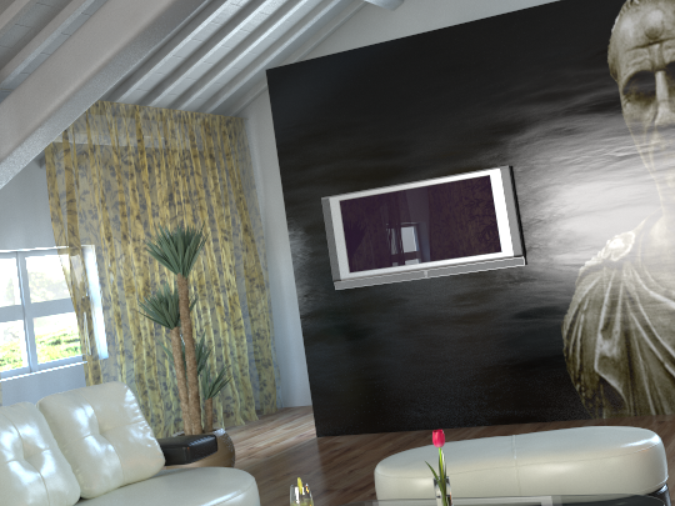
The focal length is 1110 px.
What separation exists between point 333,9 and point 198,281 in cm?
1223

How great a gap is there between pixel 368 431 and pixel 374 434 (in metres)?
0.06

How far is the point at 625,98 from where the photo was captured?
6.78m

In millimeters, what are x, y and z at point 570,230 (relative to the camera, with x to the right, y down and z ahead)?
(1451, -144, 6966)

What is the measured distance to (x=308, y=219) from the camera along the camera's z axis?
304 inches

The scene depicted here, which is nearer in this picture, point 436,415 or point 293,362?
point 436,415

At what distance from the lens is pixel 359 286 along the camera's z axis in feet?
24.8

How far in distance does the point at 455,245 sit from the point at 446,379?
0.88 metres

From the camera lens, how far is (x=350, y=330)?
7637 mm

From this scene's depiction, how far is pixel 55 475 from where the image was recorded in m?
4.12

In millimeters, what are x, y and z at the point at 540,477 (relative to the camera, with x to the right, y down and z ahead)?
(748, 826, 4190)

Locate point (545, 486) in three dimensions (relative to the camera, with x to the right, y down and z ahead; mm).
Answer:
(766, 858, 4189)

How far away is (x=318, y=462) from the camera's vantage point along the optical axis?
6.76 meters

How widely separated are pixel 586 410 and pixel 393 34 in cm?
371

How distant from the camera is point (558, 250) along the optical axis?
23.0 feet

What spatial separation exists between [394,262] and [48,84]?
252 cm

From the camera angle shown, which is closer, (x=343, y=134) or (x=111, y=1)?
(x=111, y=1)

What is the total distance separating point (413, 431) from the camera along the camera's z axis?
24.5ft

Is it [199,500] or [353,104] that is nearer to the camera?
[199,500]

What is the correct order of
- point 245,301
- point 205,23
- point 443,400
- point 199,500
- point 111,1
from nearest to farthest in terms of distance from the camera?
point 199,500 < point 111,1 < point 443,400 < point 205,23 < point 245,301

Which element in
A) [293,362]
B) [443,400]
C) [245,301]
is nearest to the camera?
[443,400]

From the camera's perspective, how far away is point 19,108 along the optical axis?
674 cm

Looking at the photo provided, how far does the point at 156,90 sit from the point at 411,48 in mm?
2264
